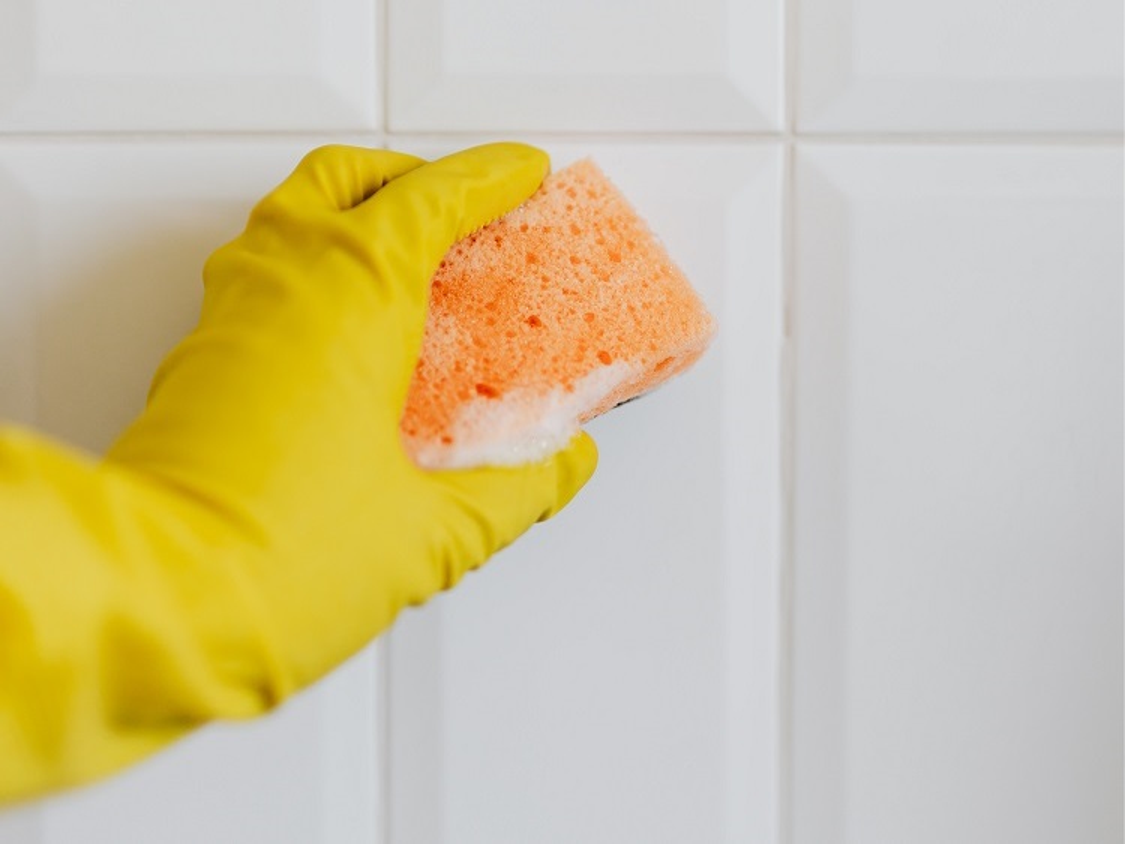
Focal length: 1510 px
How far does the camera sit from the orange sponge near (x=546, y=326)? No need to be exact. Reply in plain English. Somewhere near 15 inches.
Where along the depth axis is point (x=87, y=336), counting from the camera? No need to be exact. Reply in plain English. The camera is 17 inches from point (x=87, y=336).
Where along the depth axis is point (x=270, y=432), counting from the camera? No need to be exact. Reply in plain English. Roughly 13 inches from the viewpoint.
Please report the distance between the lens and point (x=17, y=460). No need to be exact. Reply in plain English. Point (x=17, y=460) sits about 12 inches away.
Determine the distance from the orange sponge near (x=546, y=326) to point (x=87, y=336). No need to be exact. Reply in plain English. 5 inches or so.
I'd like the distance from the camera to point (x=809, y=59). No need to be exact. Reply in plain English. Approximately 17 inches.
